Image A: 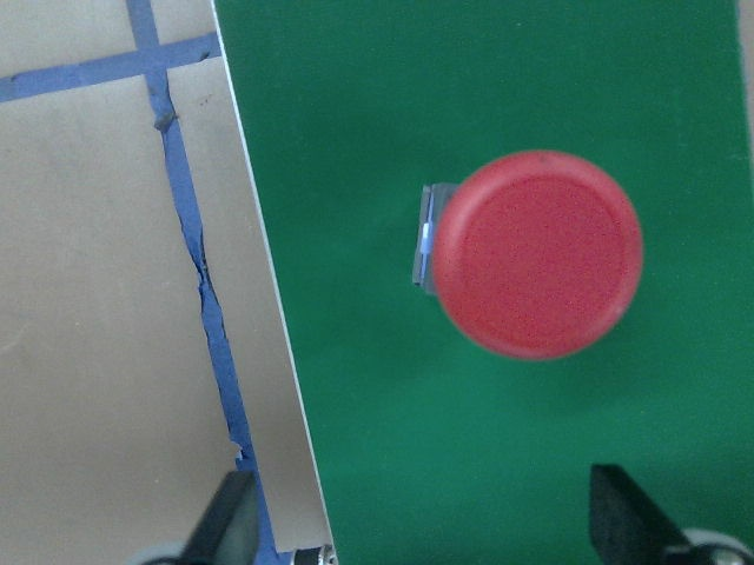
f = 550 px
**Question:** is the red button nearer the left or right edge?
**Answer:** Right.

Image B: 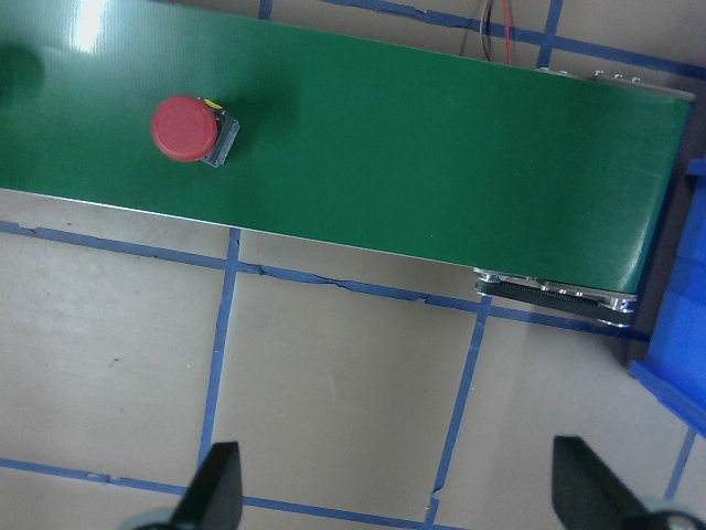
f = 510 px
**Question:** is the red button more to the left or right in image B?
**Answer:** Left.

